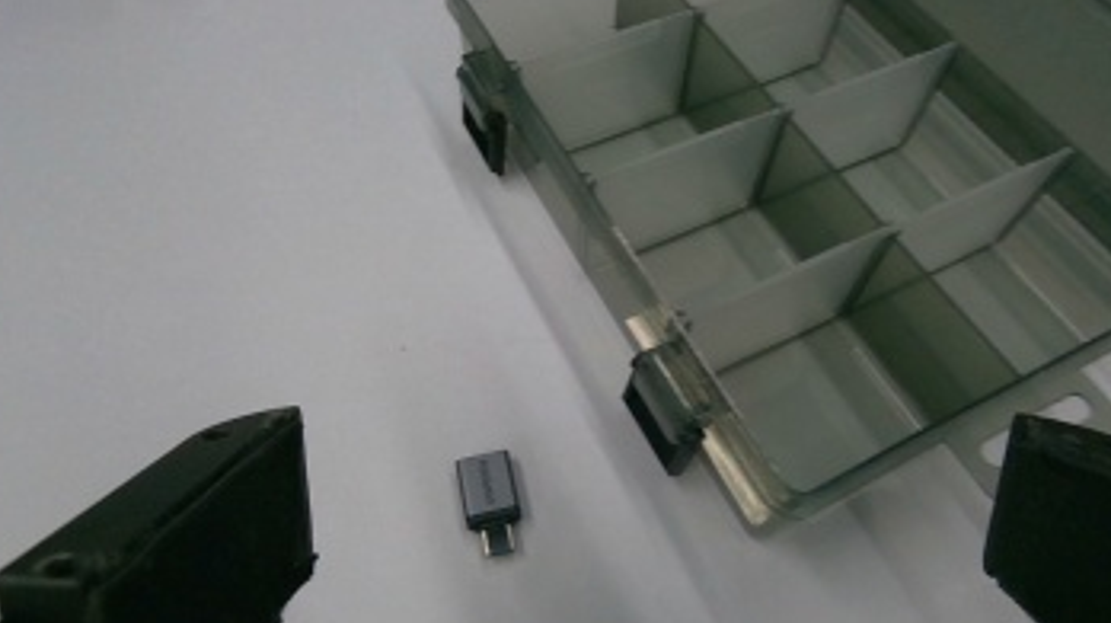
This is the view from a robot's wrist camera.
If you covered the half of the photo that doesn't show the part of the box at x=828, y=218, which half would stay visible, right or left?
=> right
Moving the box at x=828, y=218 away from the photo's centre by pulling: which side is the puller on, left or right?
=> right
